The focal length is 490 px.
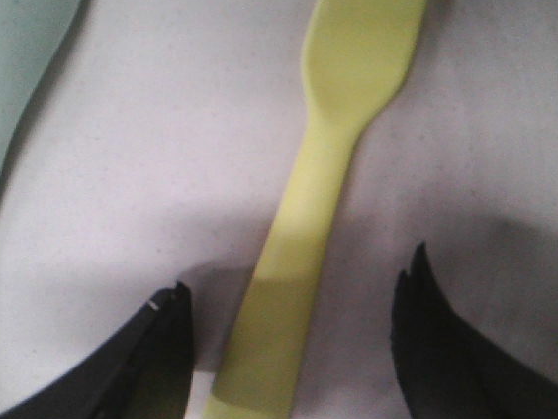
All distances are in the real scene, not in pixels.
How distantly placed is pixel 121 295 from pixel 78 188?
0.097 ft

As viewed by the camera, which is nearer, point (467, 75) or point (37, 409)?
point (37, 409)

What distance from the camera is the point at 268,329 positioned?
0.392ft

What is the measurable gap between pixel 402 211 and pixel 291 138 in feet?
0.106

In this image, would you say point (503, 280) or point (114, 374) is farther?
point (503, 280)

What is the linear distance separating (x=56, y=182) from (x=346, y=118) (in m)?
0.075

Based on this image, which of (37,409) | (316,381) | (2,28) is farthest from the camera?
(316,381)

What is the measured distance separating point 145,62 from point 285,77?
3.4 cm

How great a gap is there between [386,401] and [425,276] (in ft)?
0.112

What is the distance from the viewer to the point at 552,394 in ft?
0.232

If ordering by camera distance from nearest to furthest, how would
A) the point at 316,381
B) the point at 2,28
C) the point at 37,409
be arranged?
the point at 37,409 → the point at 2,28 → the point at 316,381

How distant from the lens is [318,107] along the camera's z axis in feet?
0.375

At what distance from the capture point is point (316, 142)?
0.377 ft

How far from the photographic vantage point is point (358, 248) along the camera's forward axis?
122 millimetres

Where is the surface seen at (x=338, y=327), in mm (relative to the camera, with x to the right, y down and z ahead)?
(15, 30, 124)

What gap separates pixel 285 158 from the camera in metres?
0.120

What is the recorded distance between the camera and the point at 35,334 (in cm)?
13.1

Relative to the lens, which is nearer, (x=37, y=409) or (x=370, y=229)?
(x=37, y=409)

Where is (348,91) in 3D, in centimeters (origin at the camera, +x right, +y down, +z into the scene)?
(1.6, -2.7, 11.1)

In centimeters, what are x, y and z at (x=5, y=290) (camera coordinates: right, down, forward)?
(-7.2, 2.1, 13.0)

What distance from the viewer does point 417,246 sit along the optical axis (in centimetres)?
12.0

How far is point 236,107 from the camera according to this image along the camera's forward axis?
0.119 meters

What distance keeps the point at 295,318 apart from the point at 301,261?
0.014m
